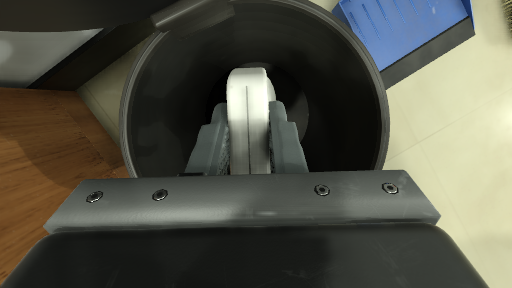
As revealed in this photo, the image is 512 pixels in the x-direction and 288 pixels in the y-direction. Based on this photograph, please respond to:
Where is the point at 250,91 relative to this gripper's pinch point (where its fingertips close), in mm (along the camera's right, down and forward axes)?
(1, -9, -31)

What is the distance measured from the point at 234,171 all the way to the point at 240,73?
5.9 centimetres

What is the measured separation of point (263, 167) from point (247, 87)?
0.05 metres

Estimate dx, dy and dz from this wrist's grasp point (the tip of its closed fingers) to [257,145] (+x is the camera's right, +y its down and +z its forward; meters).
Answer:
(0.005, 0.021, -0.028)

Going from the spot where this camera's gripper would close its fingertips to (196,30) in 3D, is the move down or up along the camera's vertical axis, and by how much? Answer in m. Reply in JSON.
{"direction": "up", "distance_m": 0.087}

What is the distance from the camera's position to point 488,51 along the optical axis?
0.52 metres

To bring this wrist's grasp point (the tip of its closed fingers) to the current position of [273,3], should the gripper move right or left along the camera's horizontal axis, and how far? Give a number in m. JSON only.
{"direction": "right", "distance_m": 0.019}

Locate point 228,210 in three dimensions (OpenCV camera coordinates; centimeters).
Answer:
(-0.8, 1.9, 6.7)

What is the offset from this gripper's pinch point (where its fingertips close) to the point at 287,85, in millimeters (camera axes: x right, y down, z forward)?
(74, -109, 350)

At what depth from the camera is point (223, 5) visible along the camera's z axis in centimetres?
19.5

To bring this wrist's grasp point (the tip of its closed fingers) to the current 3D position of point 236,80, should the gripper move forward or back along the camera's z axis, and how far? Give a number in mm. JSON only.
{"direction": "back", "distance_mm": 29}

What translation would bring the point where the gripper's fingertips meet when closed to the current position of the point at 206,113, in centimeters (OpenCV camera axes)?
(-10.8, -4.9, 36.4)

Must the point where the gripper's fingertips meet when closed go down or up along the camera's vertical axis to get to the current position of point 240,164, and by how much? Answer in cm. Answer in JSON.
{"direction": "down", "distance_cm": 3.3}

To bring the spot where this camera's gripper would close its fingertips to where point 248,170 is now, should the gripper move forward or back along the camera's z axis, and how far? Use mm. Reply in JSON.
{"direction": "back", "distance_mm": 26}

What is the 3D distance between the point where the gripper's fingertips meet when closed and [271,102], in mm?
18

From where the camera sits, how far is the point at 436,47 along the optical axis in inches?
20.28

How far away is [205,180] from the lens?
0.08 m

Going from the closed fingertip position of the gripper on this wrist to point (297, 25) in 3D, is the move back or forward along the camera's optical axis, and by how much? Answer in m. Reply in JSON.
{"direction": "forward", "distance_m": 0.071}

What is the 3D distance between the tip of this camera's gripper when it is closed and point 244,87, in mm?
33
